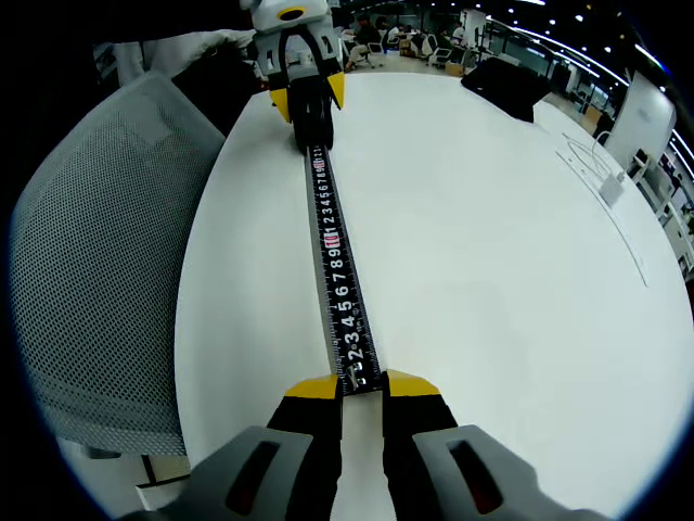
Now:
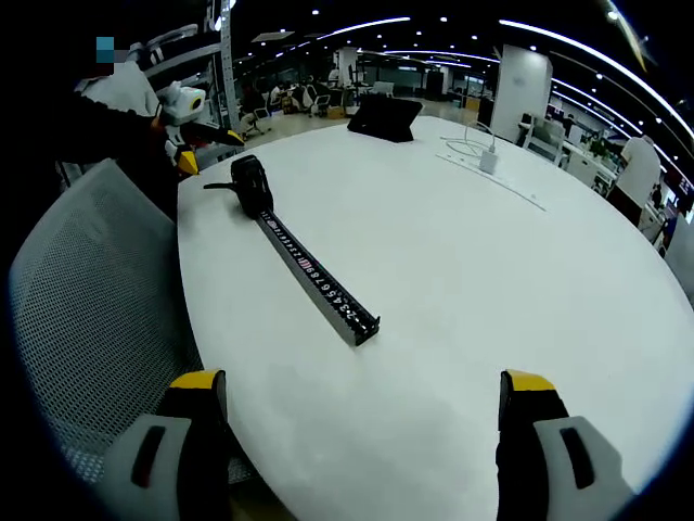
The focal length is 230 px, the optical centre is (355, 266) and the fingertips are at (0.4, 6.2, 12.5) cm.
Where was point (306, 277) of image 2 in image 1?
[322, 264]
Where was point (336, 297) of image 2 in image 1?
[348, 316]
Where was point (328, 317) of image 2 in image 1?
[326, 336]
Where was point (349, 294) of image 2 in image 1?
[366, 320]
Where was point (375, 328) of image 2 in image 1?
[375, 389]
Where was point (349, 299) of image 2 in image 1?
[364, 327]
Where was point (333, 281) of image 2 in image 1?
[356, 286]
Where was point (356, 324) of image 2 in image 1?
[352, 374]
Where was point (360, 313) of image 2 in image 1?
[368, 358]
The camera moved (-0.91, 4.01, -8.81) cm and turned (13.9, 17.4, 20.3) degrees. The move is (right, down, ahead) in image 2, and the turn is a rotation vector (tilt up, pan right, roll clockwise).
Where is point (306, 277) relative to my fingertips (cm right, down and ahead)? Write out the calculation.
In image 1: (322, 264)
Lens distortion: small
With the camera's turn undone = (322, 264) rotated by (-13.9, -17.4, -20.3) degrees = (256, 350)
Disparity in y = 350 − 277 = 73 px
Pixels from centre = 350 − 266 = 84 px
Depth = (focal length × move down − pixels from centre × move ahead) ÷ disparity = (230 × 4.01 − 84 × (-8.81)) ÷ 73 = (922.3 − (-740.04)) ÷ 73 = 1662.34 ÷ 73 = 22.8 cm
Right of the camera ≈ -5.0 cm
Down from the camera ≈ 1.1 cm
Offset = (right, down, depth) − fingertips = (-5.0, 1.1, 22.8) − (0.4, 6.2, 12.5) = (-5.4, -5.1, 10.3) cm
Between the fingers? no
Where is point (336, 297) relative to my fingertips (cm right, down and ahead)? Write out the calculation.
In image 1: (348, 316)
Lens distortion: small
With the camera's turn undone = (348, 316) rotated by (-13.9, -17.4, -20.3) degrees = (304, 395)
Disparity in y = 395 − 297 = 98 px
Pixels from centre = 395 − 266 = 129 px
Depth = (focal length × move down − pixels from centre × move ahead) ÷ disparity = (230 × 4.01 − 129 × (-8.81)) ÷ 98 = (922.3 − (-1136.49)) ÷ 98 = 2058.79 ÷ 98 = 21.0 cm
Right of the camera = (x − centre x) × depth ÷ focal length = (336 − 355) × 21.0 ÷ 230 = -1.7 cm
Down from the camera = (y − centre y) × depth ÷ focal length = (297 − 266) × 21.0 ÷ 230 = 2.8 cm
Offset = (right, down, depth) − fingertips = (-1.7, 2.8, 21.0) − (0.4, 6.2, 12.5) = (-2.1, -3.4, 8.5) cm
Between the fingers? no
